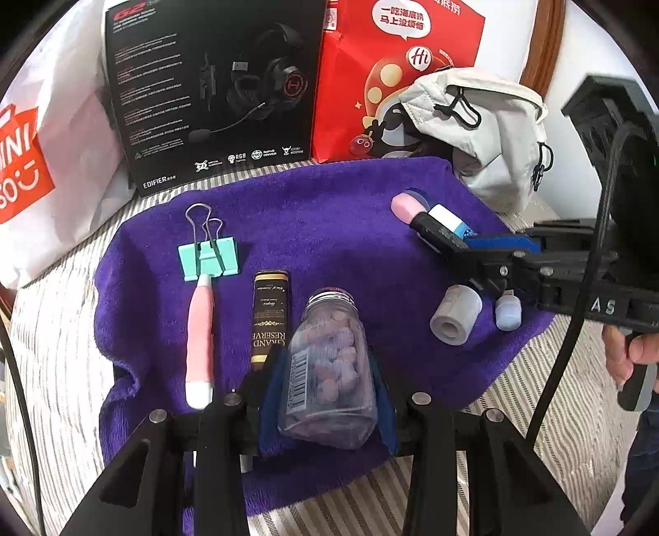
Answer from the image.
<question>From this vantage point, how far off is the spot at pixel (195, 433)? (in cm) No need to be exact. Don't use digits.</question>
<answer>Six centimetres</answer>
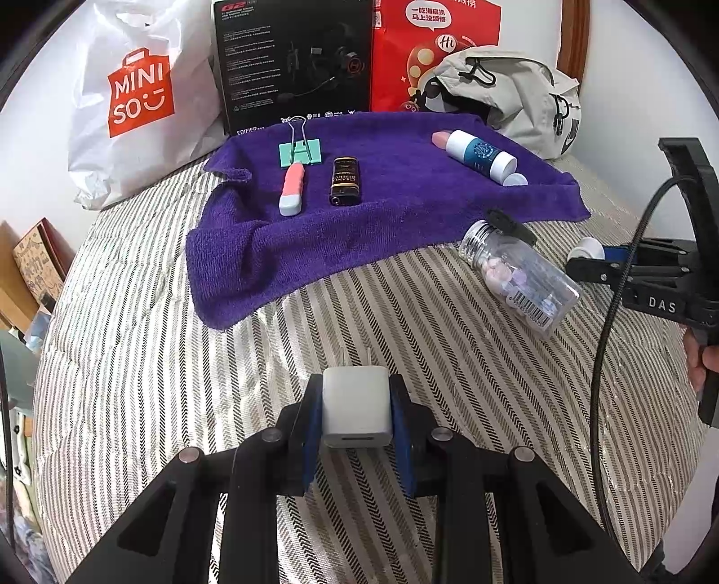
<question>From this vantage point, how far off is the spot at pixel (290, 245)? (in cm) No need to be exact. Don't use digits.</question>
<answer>Fourteen centimetres</answer>
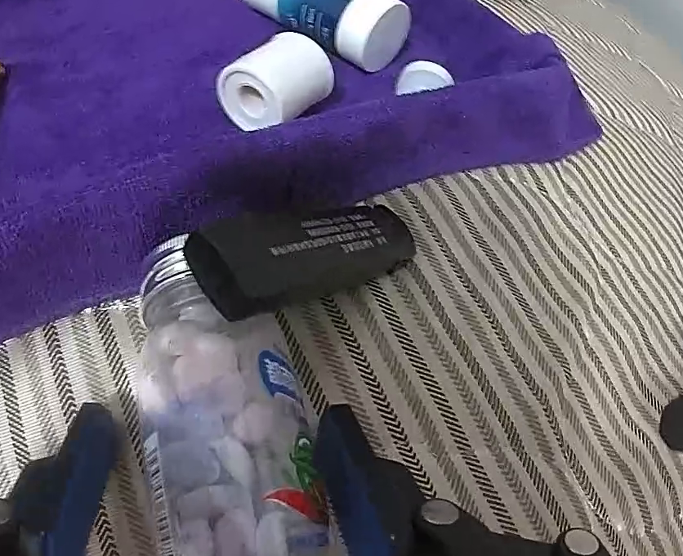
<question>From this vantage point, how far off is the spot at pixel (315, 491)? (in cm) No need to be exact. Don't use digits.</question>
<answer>Nine centimetres</answer>
